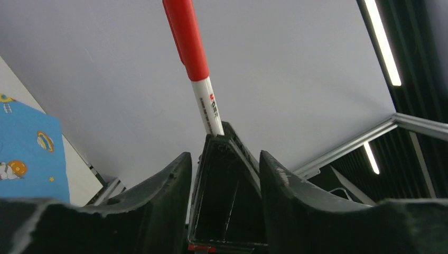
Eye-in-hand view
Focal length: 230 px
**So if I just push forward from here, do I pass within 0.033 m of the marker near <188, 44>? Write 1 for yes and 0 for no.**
0

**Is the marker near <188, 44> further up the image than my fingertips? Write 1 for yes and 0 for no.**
1

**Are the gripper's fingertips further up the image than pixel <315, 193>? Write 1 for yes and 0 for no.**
1

